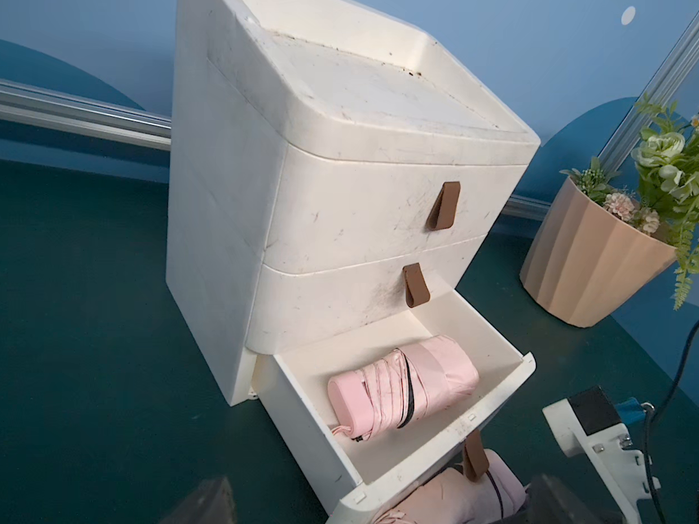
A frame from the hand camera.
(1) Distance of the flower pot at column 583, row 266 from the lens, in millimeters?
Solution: around 527 mm
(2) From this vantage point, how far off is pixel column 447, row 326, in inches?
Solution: around 16.0 in
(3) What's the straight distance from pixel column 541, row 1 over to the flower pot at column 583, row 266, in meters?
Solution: around 0.363 m
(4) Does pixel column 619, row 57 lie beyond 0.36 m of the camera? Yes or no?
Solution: yes
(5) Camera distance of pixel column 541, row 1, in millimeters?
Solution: around 524 mm
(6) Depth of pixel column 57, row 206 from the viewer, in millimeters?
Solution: around 428 mm
